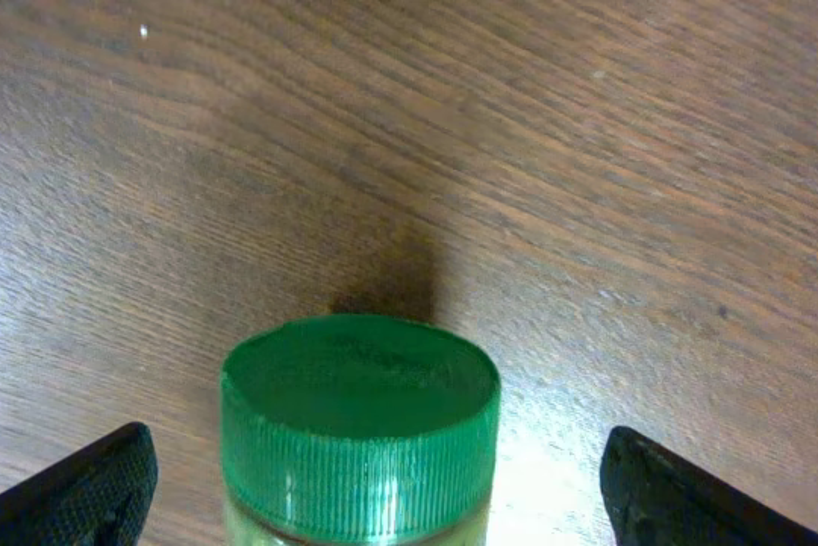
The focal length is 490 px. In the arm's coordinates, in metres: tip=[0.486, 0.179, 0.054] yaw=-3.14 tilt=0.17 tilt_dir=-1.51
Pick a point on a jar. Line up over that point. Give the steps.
Jar: pixel (361, 393)
Going straight down, the gripper lands at: (374, 451)
Gap right in the picture: about -0.004 m
Gap up in the picture: about 0.006 m
Picture right, in the arm's axes = (cos(yaw), sin(yaw)) = (cos(-3.14), sin(-3.14)) = (-1.000, -0.002)
Picture up, in the arm's axes = (-sin(yaw), cos(yaw)) = (0.002, -1.000)
Move = gap right * picture right + gap up * picture up = -0.004 * (-1.000, -0.002) + 0.006 * (0.002, -1.000) = (0.004, -0.006) m
New position = tip + move = (0.486, 0.179) + (0.004, -0.006) = (0.490, 0.173) m
Length of the move = sqrt(0.004^2 + (-0.006)^2) = 0.007 m
Lined up before moving (within 0.02 m)? 0.007 < 0.02, so yes
